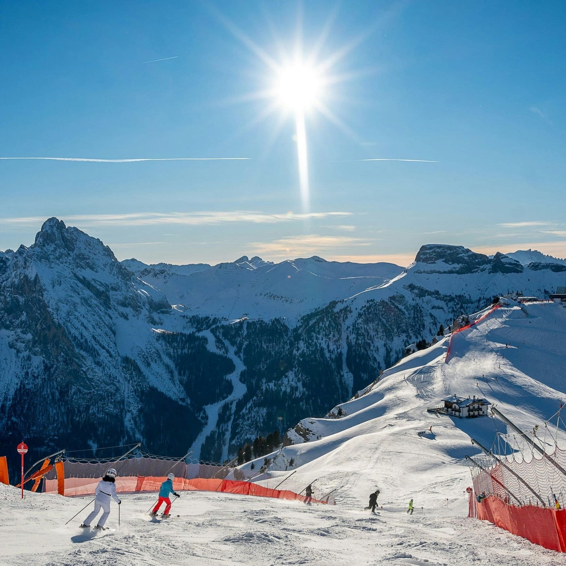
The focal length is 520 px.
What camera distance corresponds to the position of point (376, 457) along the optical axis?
171 feet

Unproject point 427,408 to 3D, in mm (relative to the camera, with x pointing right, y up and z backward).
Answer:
(20143, -17469, -73062)

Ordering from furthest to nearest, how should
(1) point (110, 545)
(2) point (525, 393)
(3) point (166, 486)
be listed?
(2) point (525, 393), (3) point (166, 486), (1) point (110, 545)

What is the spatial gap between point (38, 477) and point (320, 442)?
4974 cm

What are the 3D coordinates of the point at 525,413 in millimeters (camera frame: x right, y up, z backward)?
(29459, -15870, -63594)

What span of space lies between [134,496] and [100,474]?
322 inches

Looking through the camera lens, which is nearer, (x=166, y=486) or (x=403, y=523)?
(x=166, y=486)

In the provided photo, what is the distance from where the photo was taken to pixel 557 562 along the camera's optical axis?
1273 centimetres

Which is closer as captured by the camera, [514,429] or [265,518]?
[514,429]

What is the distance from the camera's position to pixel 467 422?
64.5 m

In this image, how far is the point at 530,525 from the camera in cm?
1592

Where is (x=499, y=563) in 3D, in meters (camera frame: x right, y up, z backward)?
(5.38, -6.94, -13.00)

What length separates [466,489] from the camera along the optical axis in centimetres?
3381

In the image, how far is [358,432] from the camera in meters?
69.6

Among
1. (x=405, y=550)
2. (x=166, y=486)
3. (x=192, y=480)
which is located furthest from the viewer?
(x=192, y=480)

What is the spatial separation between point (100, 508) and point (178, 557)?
4.24 meters

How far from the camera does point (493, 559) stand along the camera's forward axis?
44.1ft

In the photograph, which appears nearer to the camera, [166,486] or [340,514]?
[166,486]

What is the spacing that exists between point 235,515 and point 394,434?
1761 inches

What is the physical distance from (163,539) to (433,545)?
7.69 metres

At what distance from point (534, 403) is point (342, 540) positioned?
6174cm

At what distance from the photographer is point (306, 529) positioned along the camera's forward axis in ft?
54.5

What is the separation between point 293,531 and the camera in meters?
16.0
